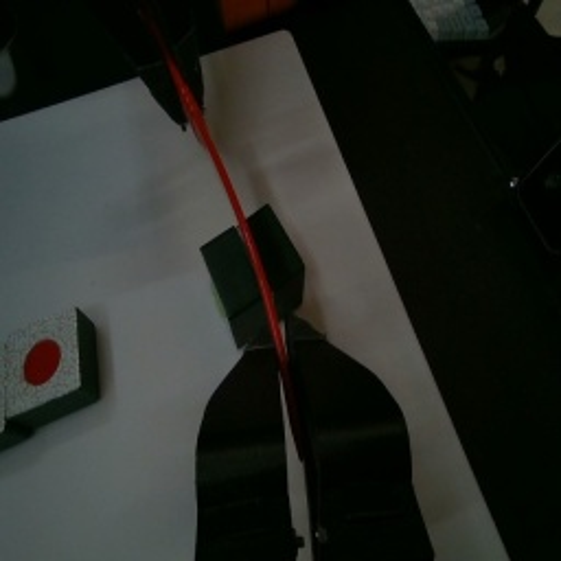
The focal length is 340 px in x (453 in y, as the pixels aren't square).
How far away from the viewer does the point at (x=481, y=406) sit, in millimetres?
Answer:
It's about 157 millimetres away.
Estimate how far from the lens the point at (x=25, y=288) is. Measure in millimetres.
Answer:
Its depth is about 181 millimetres.
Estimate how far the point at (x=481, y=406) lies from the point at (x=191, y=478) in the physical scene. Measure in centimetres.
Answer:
About 13.7 centimetres, straight-line.
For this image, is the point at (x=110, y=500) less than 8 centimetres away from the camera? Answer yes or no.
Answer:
No
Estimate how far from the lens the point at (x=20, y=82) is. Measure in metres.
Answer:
Its depth is about 0.230 metres.
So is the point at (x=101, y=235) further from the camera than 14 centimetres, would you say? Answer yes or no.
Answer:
Yes
